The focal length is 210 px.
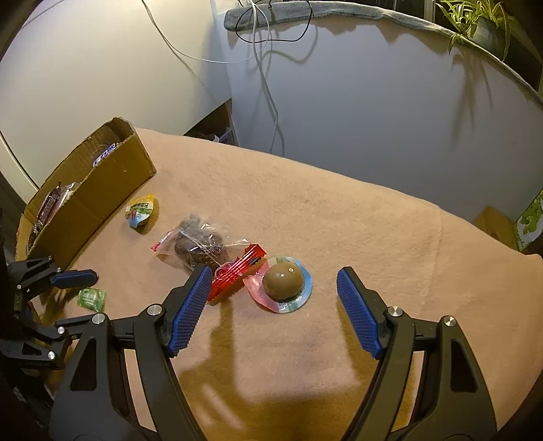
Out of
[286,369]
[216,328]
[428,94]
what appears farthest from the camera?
[428,94]

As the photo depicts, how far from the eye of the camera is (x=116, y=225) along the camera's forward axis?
0.195 meters

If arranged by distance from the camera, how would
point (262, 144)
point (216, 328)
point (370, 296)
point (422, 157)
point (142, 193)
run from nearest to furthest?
1. point (370, 296)
2. point (216, 328)
3. point (142, 193)
4. point (422, 157)
5. point (262, 144)

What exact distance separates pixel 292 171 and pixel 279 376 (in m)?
0.180

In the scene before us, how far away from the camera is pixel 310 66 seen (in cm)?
43.5

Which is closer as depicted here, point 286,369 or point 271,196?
point 286,369

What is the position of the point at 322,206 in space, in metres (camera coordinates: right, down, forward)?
(0.046, -0.007, 0.178)

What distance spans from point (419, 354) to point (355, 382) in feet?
0.165

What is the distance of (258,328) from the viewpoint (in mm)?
127

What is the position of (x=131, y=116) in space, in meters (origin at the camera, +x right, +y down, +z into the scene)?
(-0.320, -0.226, 0.366)

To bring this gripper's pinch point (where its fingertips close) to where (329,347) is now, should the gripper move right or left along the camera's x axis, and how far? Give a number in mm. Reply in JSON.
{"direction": "right", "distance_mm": 37}

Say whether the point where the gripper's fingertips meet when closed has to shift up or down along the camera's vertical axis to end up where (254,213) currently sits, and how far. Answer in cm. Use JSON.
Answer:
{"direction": "up", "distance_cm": 3.7}

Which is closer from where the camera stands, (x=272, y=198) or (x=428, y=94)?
(x=272, y=198)

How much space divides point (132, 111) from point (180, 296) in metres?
0.481

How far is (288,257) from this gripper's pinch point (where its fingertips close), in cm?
2.7

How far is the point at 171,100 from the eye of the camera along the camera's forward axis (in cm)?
44.6

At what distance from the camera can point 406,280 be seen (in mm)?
128

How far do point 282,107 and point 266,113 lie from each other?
0.223 ft

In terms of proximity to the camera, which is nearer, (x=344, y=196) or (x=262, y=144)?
(x=344, y=196)

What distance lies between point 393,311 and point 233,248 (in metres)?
0.106

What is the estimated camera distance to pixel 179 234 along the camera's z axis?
0.485ft

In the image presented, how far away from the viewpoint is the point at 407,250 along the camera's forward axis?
14.2cm

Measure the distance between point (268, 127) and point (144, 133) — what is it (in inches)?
17.48

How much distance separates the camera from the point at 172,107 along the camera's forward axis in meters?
0.460

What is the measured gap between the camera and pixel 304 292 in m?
0.136

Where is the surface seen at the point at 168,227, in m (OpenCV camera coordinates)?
(-0.098, 0.012, 0.184)

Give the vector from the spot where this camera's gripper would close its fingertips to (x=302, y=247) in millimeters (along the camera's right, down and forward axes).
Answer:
(23, -11, 29)
